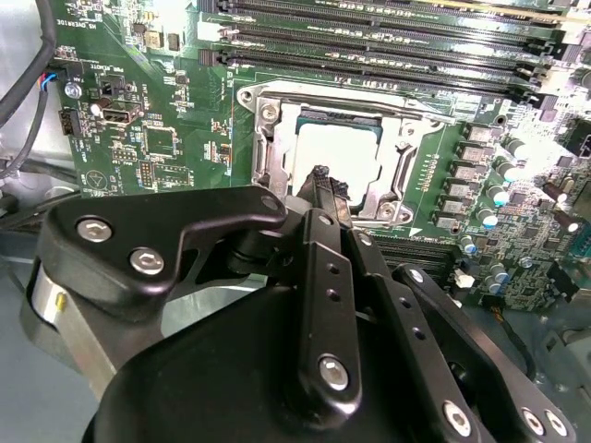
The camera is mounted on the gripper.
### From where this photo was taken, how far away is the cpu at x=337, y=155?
Approximately 18.6cm.

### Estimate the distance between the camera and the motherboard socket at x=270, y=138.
Approximately 18.6cm.

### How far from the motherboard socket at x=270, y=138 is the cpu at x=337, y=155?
Approximately 3.5cm.

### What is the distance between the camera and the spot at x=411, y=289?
Approximately 11.1cm.

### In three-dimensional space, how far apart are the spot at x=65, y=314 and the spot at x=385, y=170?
Approximately 15.7cm.

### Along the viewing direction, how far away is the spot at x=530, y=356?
Approximately 20.6cm.

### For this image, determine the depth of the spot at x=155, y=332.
Approximately 7.2cm.

